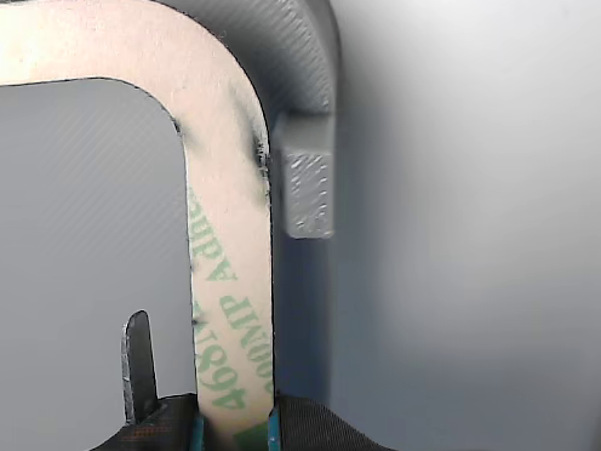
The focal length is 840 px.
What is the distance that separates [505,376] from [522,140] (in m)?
0.058

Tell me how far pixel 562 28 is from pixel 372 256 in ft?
0.216

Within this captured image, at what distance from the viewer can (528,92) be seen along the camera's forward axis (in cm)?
16.7

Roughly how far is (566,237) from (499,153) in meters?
0.026

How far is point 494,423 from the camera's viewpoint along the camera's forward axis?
198 millimetres

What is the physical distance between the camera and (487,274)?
0.599 ft

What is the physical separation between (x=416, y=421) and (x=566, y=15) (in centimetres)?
10.3

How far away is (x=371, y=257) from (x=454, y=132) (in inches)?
1.32

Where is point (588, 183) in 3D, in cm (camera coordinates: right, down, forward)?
(6.3, -1.0, 17.4)

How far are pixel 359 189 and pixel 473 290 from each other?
0.035 meters

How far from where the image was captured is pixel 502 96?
168 millimetres

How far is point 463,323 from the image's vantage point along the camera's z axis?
0.615 ft

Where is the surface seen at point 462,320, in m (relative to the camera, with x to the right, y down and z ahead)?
(0.037, 0.021, 0.187)

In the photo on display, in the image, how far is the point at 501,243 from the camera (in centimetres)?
18.0

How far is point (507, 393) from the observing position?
19.4 centimetres

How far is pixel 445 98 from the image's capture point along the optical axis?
0.169 m

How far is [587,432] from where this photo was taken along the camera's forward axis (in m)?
0.198

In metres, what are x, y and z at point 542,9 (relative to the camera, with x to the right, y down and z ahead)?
(0.050, -0.045, 0.160)
